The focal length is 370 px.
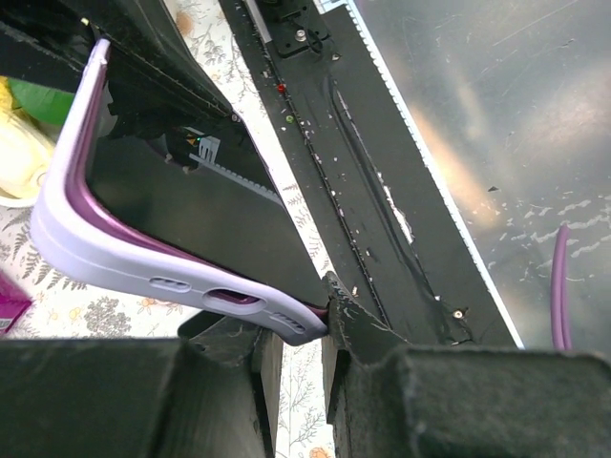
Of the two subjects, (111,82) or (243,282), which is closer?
(243,282)

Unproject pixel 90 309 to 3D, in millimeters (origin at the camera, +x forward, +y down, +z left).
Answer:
(462, 97, 272)

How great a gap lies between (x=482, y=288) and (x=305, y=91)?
0.325m

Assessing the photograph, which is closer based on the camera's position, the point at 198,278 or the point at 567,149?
the point at 198,278

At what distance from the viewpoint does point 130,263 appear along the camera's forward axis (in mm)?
67

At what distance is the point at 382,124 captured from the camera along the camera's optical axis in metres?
0.463

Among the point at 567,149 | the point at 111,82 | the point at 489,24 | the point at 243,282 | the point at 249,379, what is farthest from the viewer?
the point at 489,24

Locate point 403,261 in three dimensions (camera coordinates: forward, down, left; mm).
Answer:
(441, 35, -114)

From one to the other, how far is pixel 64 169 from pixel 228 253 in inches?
1.45

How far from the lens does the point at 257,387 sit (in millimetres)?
72

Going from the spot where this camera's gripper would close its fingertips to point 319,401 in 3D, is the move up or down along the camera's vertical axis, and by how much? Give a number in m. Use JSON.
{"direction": "down", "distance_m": 0.176}

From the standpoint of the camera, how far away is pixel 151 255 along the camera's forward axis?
0.226 feet

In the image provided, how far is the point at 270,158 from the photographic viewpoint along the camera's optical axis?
47.1 centimetres

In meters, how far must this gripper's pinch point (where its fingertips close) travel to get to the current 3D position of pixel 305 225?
0.308

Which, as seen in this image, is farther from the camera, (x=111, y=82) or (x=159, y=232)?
(x=111, y=82)

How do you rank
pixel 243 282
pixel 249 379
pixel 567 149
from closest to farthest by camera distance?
1. pixel 249 379
2. pixel 243 282
3. pixel 567 149

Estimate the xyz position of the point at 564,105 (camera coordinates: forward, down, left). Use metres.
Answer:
(0.450, -0.155, -0.315)

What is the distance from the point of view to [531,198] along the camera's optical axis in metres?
0.438

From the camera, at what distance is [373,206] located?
452 mm

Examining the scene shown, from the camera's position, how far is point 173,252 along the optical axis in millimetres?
74

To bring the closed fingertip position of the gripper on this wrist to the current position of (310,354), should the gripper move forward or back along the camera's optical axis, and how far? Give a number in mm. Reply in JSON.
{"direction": "forward", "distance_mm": 286}

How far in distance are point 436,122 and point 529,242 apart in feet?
0.592

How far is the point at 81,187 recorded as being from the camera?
2.65 inches

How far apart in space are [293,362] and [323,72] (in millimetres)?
364

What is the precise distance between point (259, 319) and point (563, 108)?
51.4cm

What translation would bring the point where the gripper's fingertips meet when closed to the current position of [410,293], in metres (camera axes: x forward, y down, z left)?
(0.285, 0.052, -0.122)

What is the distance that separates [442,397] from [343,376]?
0.045 m
